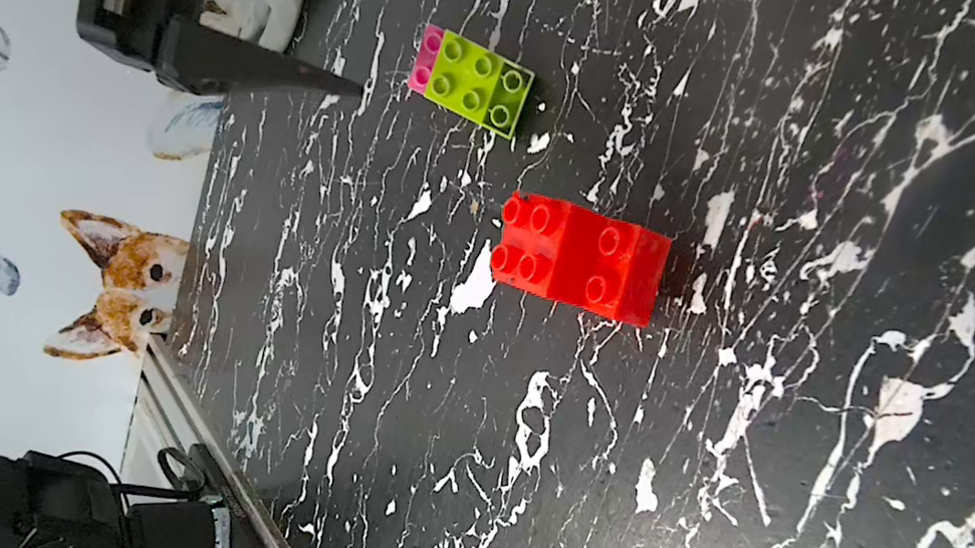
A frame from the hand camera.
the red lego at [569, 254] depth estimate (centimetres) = 23
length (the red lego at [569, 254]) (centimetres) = 6
